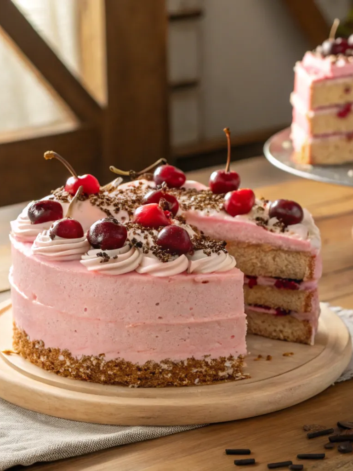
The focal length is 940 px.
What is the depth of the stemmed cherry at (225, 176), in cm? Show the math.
Edges: (229, 128), (211, 191)
Physical size: about 15.1 cm
Size in pixels = sqrt((229 - 211)^2 + (191 - 128)^2) = 66 px
Depth = focal length * physical size / size in pixels = 940 * 15.1 / 66 = 215.1 cm
